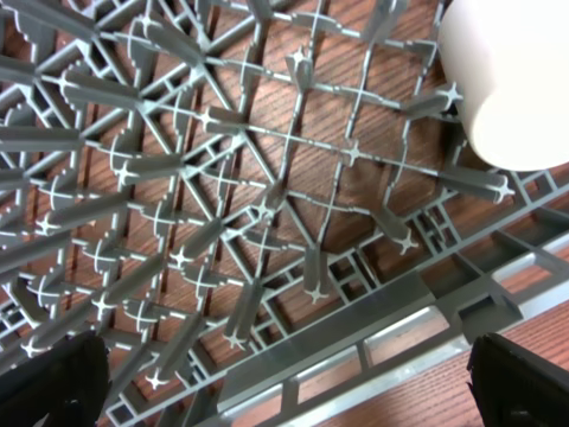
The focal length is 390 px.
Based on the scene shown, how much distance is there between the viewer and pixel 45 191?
267 mm

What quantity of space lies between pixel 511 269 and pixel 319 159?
0.462 feet

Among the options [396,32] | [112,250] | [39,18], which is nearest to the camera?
[39,18]

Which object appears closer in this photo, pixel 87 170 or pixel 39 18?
pixel 39 18

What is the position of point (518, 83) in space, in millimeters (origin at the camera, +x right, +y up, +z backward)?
(98, 54, -157)

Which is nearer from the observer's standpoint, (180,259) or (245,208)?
(180,259)

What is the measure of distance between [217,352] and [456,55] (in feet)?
0.89

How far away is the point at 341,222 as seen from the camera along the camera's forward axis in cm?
28.3

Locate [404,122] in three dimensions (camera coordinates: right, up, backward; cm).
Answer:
(8.1, 6.1, -25.7)

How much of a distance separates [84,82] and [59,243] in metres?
0.13

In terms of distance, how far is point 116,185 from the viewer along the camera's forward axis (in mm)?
295

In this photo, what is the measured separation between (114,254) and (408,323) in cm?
20.8

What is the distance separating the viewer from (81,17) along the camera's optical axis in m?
0.25

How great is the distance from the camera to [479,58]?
6.85 inches

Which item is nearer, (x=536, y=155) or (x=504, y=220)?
(x=536, y=155)

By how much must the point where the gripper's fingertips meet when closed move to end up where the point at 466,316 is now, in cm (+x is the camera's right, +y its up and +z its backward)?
(9.9, -2.2, -11.4)

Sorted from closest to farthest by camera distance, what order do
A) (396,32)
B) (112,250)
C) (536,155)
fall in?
(536,155)
(396,32)
(112,250)

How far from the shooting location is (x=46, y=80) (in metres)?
0.27

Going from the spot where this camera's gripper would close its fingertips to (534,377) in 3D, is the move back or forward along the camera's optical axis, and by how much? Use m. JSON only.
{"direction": "back", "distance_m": 0.024}

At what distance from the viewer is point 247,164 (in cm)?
28.3

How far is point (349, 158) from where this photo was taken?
27.5 cm

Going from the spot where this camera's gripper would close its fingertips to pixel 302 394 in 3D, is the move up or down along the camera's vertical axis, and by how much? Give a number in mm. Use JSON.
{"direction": "down", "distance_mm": 71}

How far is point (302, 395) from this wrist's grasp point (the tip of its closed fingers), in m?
0.15

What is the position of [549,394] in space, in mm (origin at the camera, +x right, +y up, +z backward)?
(47, -32, -67)

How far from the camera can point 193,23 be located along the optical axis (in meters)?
0.25

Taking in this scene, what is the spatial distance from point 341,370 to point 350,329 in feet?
0.12

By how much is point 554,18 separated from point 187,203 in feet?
0.79
